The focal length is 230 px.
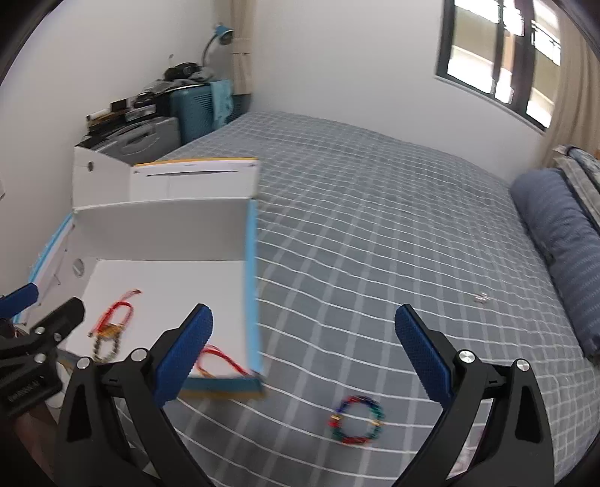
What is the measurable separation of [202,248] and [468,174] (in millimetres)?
1097

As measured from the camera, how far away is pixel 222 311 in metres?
0.30

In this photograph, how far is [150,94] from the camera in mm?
695

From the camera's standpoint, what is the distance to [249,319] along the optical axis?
0.18 metres

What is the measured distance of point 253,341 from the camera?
0.17 meters

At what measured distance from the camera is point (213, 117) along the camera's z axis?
3.145ft

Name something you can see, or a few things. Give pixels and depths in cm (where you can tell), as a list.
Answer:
- blue striped pillow (559, 240)
- box (165, 232): 31.5 cm
- multicoloured bead bracelet (356, 420)
- grey checked cover (375, 210): 57.5 cm

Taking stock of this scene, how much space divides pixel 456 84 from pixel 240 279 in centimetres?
123.5

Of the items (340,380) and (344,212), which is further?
(344,212)

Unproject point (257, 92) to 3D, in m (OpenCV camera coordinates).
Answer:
(-0.287, -0.888, 1.117)

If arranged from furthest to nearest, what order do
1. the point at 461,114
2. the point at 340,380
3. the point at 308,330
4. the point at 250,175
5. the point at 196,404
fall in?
the point at 461,114, the point at 250,175, the point at 308,330, the point at 340,380, the point at 196,404

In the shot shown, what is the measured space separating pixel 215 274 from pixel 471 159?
1262mm

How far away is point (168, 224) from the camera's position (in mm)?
307

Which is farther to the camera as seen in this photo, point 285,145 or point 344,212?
point 285,145

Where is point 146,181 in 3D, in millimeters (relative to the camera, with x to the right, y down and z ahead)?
(-401, -158, 462)

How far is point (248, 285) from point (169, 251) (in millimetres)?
224

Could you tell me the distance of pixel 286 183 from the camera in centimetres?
63.7

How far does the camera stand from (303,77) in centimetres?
99.3
